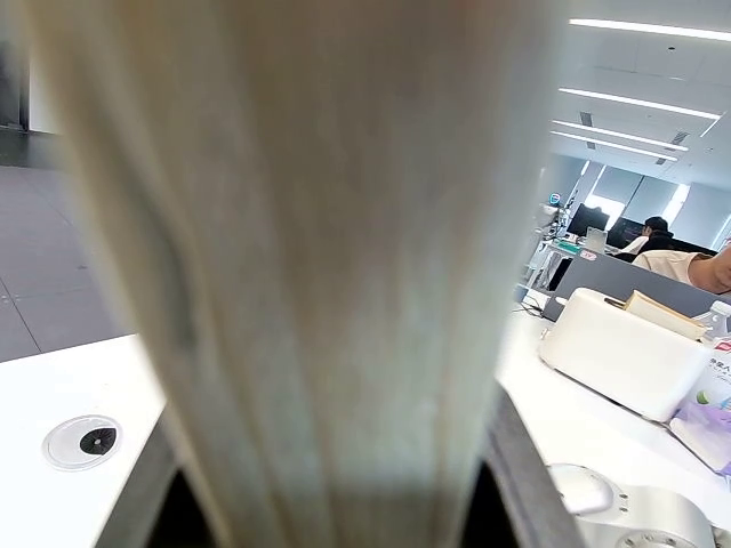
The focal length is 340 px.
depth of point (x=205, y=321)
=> 2.0 inches
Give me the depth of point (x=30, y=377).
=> 13.1 inches
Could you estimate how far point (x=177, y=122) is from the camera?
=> 1.7 inches
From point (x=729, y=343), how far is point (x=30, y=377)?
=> 40.5 inches
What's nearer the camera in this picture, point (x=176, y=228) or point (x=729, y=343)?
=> Point (x=176, y=228)
